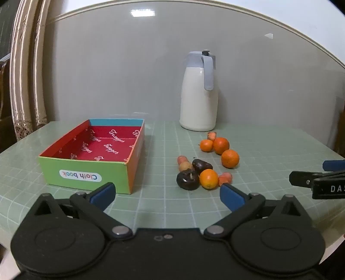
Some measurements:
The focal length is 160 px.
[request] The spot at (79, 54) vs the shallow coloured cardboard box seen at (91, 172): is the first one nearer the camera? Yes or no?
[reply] No
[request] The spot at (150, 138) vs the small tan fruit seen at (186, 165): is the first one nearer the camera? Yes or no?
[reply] No
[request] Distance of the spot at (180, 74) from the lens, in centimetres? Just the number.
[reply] 59.7
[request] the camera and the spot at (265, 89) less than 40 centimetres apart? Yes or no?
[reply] No
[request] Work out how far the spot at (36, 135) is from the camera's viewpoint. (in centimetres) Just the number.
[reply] 44.3
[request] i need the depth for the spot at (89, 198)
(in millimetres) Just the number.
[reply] 93
